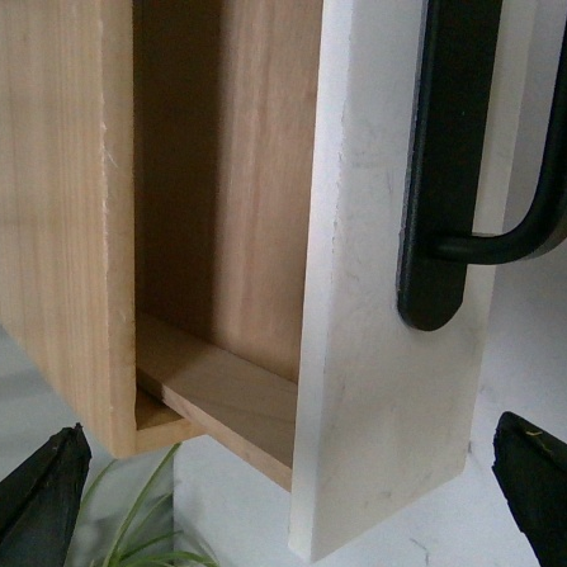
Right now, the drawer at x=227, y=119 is twenty centimetres from the gripper tips.
